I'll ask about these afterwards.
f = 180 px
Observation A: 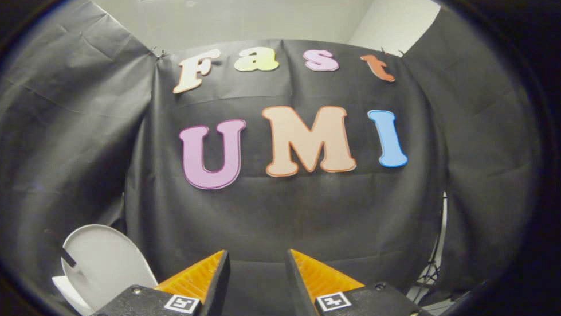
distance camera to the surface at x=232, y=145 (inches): 31
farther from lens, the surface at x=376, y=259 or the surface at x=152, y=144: surface at x=152, y=144
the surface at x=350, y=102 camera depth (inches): 34
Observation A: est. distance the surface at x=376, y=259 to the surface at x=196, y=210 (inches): 32
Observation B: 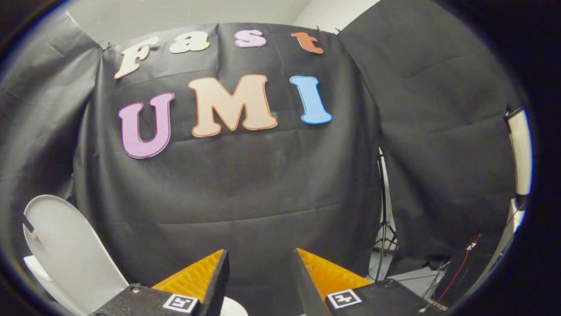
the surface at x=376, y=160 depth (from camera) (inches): 37
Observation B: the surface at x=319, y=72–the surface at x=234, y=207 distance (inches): 38
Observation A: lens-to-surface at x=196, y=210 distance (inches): 27
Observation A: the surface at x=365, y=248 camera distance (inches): 24
